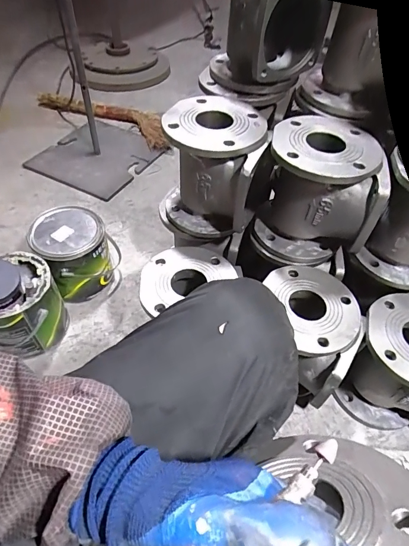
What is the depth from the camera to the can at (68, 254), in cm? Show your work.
Edge pixels: (50, 209), (103, 290)
True size across the line of sight: about 22.0 cm
Size in the image = sqrt((103 - 50)^2 + (290 - 209)^2) = 97 px
Focal length: about 360 px
Distance from the camera = focal length * true size / size in the image = 360 * 22.0 / 97 = 81.6 cm
